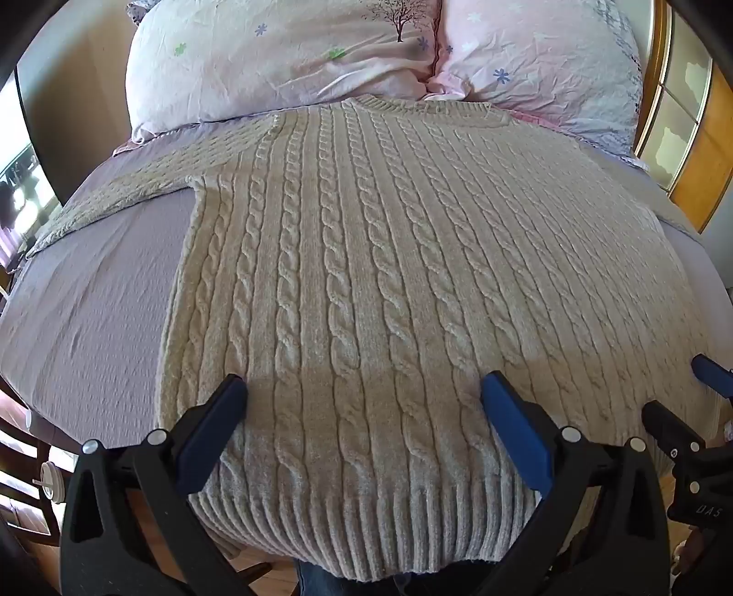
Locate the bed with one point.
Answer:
[92, 312]

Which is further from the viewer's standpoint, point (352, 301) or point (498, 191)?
point (498, 191)

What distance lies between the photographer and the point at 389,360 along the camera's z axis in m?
0.114

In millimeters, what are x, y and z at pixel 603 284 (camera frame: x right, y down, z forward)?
(154, -10, 134)

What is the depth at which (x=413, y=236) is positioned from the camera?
15.3 centimetres

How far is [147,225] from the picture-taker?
0.616ft

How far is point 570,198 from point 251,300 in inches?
10.06

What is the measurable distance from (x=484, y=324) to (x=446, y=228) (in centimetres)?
6.4

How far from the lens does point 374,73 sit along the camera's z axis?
0.775 feet

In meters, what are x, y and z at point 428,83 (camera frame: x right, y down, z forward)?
(0.076, -0.258, 0.259)

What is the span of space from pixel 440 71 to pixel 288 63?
0.582 ft

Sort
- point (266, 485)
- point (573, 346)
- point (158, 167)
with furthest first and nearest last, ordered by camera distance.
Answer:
1. point (158, 167)
2. point (573, 346)
3. point (266, 485)

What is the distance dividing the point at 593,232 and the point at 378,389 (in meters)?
0.201

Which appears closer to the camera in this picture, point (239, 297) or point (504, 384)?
point (504, 384)

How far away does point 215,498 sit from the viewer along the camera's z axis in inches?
3.11

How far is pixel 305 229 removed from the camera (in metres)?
0.157

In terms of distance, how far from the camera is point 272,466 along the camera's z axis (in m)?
0.089

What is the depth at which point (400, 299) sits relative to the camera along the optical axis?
0.428 ft
